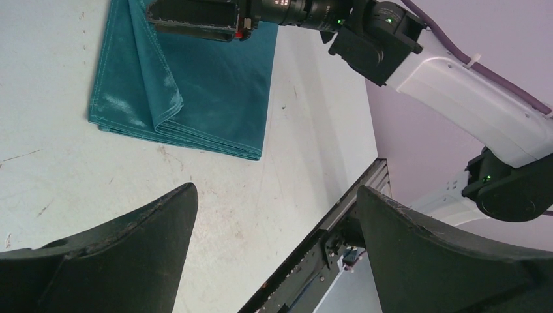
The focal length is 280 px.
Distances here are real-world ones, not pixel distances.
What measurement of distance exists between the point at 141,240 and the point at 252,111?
0.361 m

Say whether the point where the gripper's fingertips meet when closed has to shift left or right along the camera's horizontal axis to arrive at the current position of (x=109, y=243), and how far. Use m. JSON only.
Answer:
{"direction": "left", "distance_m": 0.044}

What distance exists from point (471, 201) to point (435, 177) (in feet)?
1.529

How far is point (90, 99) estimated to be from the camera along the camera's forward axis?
27.5 cm

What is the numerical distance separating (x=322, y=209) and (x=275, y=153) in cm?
19.2

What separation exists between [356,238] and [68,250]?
2.070 feet

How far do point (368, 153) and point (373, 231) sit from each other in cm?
69.2

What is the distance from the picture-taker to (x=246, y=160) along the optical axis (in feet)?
1.421

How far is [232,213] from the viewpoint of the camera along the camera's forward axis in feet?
1.351

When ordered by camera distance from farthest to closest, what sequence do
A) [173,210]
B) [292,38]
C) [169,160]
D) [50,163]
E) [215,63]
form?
[292,38], [215,63], [169,160], [50,163], [173,210]

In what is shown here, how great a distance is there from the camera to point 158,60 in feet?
1.068

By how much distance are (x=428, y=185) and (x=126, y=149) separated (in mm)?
804

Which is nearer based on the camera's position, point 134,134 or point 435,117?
point 134,134

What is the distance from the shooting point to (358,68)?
0.305 metres

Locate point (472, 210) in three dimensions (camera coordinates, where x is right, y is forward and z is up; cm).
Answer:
(26.9, 38.4, -7.3)

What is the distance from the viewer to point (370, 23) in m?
0.277

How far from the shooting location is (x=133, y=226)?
0.293 ft

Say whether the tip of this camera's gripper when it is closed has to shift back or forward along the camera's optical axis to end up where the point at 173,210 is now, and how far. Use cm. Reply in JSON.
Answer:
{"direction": "back", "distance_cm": 3.2}

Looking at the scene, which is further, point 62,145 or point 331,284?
point 331,284

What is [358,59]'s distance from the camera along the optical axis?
0.297 m

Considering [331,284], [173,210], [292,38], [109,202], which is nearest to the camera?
[173,210]

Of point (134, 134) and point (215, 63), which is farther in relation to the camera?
point (215, 63)

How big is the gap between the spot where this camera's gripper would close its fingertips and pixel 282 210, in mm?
357

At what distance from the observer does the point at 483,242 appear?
2.94 inches

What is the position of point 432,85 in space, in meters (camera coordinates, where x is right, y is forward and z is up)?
(0.165, 0.297, 0.078)

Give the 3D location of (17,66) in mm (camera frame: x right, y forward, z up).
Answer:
(-220, 235, 77)

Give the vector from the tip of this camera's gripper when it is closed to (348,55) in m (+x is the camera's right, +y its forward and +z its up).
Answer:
(0.077, 0.150, 0.127)
